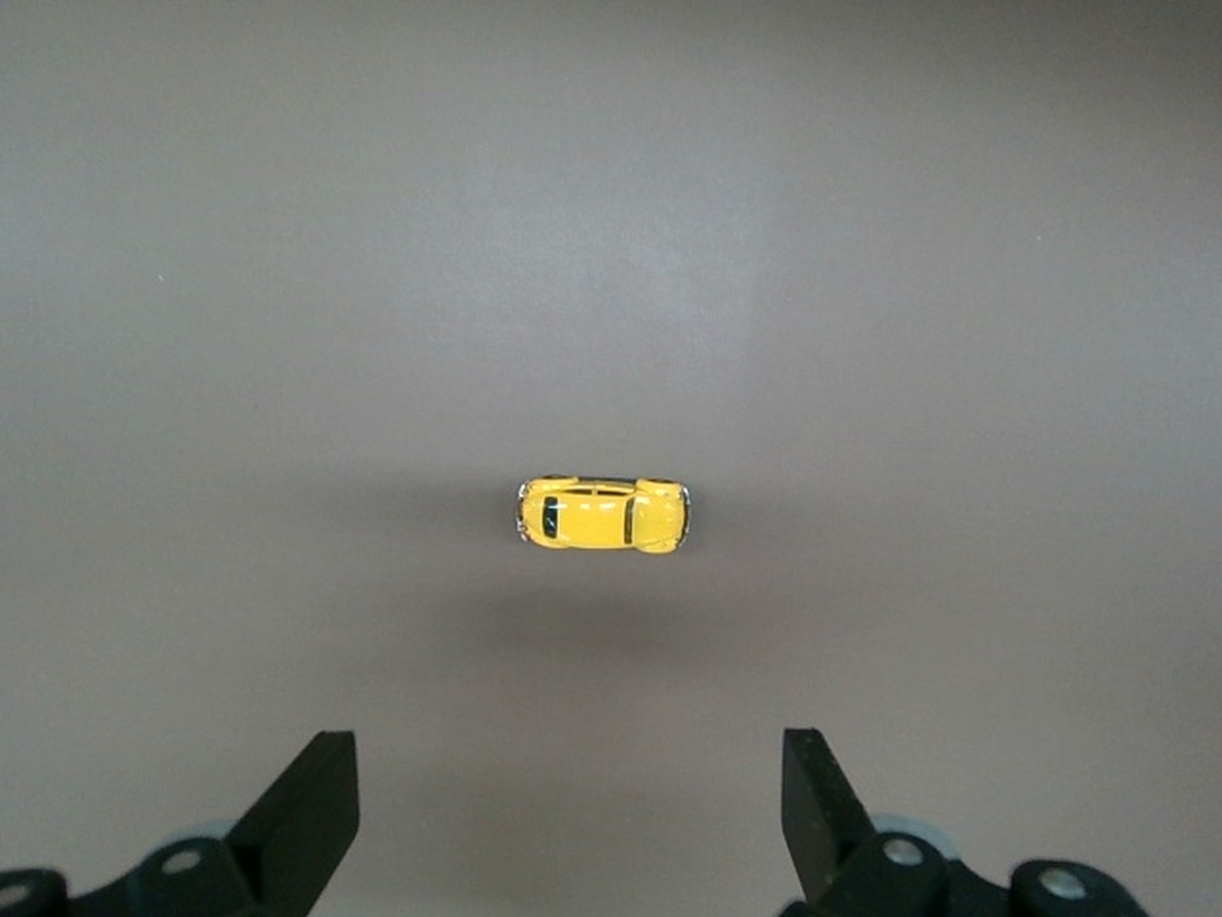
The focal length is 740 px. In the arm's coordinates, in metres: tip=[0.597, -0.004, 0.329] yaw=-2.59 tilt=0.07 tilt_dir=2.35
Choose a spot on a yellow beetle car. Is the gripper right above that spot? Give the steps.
Yellow beetle car: pixel (604, 514)
Spot straight below the gripper: (592, 496)
Error right in the image ≈ 0.007 m
Error up in the image ≈ -0.010 m
Image right, in the arm's axes = (cos(yaw), sin(yaw)) = (cos(-2.59), sin(-2.59)) = (-0.852, -0.524)
Image up, in the arm's axes = (-sin(yaw), cos(yaw)) = (0.524, -0.852)
Move = error right × image right + error up × image up = 0.007 × (-0.852, -0.524) + (-0.010) × (0.524, -0.852) = (-0.011, 0.005) m
Target = tip + move = (0.597, -0.004) + (-0.011, 0.005) = (0.586, 0.001) m
Distance to move = √((-0.011)² + 0.005²) = 0.012 m
Lined up (within 0.02 m)? 0.012 < 0.02, so yes
